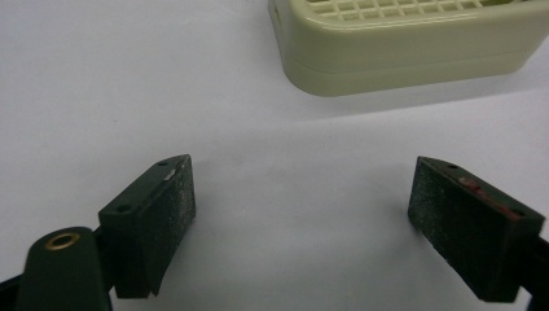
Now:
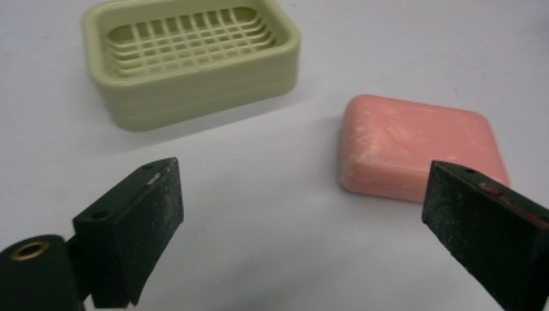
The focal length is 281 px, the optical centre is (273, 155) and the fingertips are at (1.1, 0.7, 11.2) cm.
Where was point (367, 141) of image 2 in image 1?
out of view
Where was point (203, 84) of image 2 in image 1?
[425, 44]
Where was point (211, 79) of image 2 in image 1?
[439, 38]
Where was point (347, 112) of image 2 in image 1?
out of view
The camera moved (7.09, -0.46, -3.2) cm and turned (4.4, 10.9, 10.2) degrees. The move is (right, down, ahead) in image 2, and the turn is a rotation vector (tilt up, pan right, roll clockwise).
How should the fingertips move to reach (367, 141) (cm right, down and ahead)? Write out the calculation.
In image 1: out of view, so can't triangulate
Depth by eye ~ 13.3 cm
Right of the camera = (x - centre x) * depth / focal length = (367 - 273) * 13.3 / 281 = 4.4 cm
Down from the camera = (y - centre y) * depth / focal length = (141 - 155) * 13.3 / 281 = -0.7 cm
Offset = (right, down, depth) - fingertips = (4.4, -0.7, 13.3) - (1.1, 0.7, 11.2) = (3.3, -1.4, 2.1) cm
Would the fingertips close on that exact spot? no
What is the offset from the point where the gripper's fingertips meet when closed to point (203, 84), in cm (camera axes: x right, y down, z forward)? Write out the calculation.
In image 1: (425, 44)
Lens distortion: small
Corrected for the turn = (425, 44) rotated by (-4.4, -10.9, -10.2) degrees = (341, 57)
Parallax in x = 341 - 203 = 138 px
Pixels from centre = 341 - 273 = 68 px
Depth = (focal length * move right - pixels from centre * move ahead) / parallax = (281 * 7.09 - 68 * (-3.2)) / 138 = (1992.29 - (-217.6)) / 138 = 2209.89 / 138 = 16.0 cm
Right of the camera = (x - centre x) * depth / focal length = (203 - 273) * 16.0 / 281 = -4.0 cm
Down from the camera = (y - centre y) * depth / focal length = (84 - 155) * 16.0 / 281 = -4.0 cm
Offset = (right, down, depth) - fingertips = (-4.0, -4.0, 16.0) - (1.1, 0.7, 11.2) = (-5.1, -4.7, 4.8) cm
Would the fingertips close on that exact spot? no
